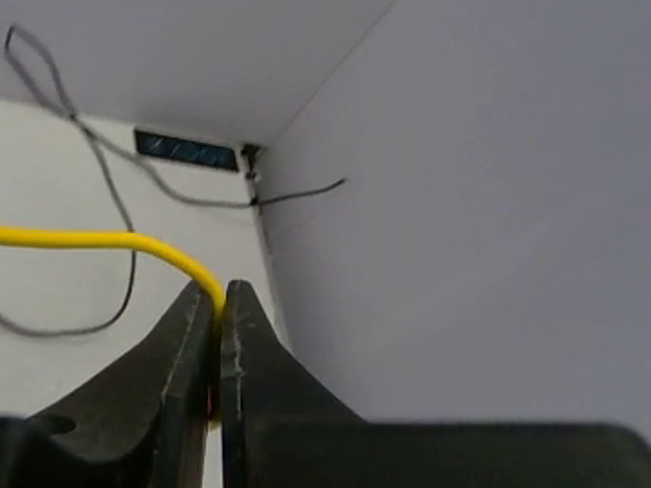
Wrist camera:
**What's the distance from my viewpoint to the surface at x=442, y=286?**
53.4 centimetres

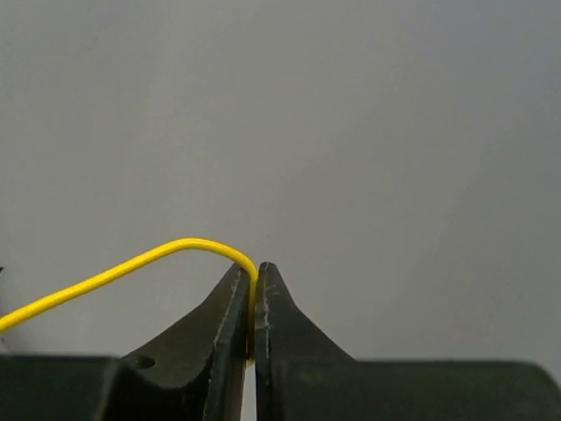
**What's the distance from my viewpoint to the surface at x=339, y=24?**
21.8 centimetres

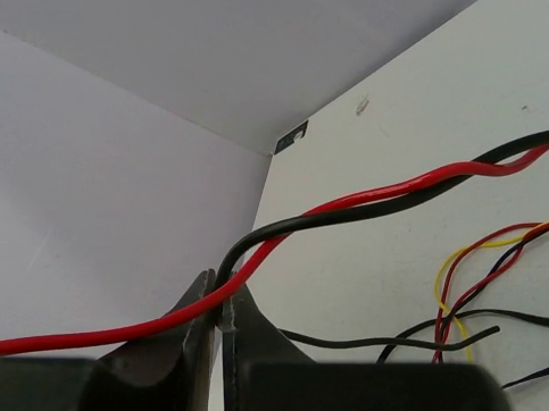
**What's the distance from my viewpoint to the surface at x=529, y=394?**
28.3 centimetres

